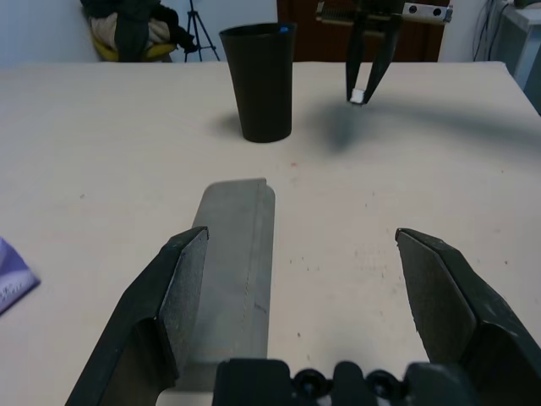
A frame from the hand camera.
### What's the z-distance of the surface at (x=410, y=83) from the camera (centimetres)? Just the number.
51.0

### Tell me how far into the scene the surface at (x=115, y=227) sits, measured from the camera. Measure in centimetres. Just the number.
27.6

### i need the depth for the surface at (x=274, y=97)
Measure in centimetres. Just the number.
34.9

